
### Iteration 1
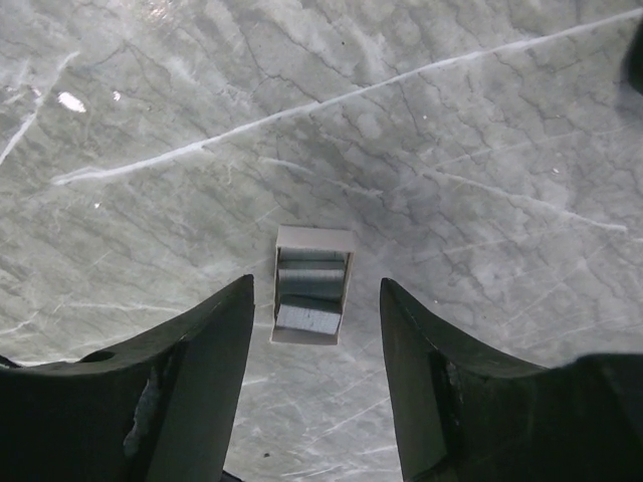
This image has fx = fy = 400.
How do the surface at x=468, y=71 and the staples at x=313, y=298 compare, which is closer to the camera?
the surface at x=468, y=71
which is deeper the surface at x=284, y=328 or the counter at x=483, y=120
the surface at x=284, y=328

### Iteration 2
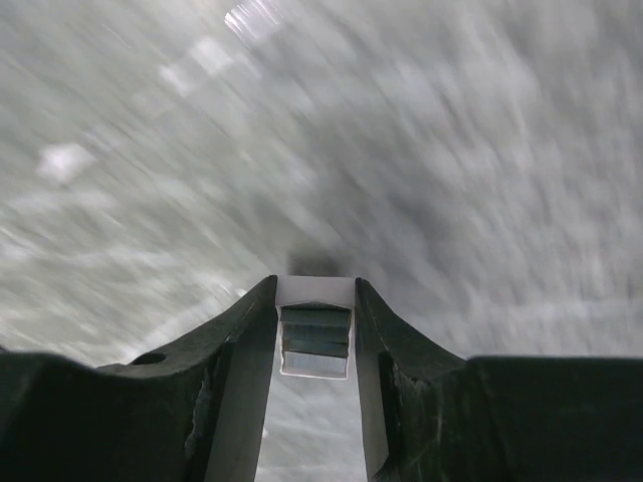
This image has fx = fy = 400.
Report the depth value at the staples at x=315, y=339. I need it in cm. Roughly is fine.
~14 centimeters
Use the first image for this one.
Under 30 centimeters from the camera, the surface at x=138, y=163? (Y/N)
Y
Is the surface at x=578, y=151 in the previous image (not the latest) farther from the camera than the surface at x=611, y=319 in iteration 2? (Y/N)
N

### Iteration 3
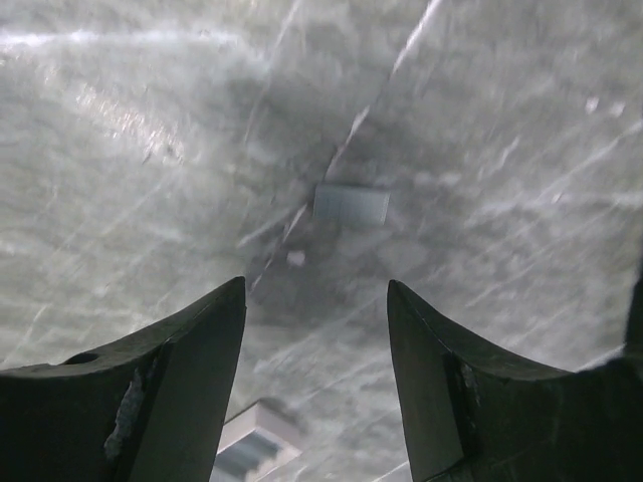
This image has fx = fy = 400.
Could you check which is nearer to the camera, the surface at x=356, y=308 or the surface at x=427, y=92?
the surface at x=427, y=92
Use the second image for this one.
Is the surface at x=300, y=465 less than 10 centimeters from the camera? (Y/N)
N
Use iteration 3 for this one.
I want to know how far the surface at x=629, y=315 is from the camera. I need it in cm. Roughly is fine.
~19 centimeters
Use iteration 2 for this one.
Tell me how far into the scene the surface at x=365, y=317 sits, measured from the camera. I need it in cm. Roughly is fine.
~11 centimeters
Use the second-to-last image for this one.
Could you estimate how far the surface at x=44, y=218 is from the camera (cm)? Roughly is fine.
~16 centimeters
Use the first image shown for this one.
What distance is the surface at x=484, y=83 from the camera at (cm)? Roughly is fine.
~13 centimeters
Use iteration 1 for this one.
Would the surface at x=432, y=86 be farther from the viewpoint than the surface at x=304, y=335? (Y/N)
N
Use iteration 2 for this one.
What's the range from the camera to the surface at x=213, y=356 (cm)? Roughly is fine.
~8 centimeters
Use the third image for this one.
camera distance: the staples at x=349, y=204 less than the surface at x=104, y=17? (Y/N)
N
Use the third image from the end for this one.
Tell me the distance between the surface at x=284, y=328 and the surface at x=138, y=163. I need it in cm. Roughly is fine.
~9 centimeters
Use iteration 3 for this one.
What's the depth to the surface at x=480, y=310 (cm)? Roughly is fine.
~18 centimeters
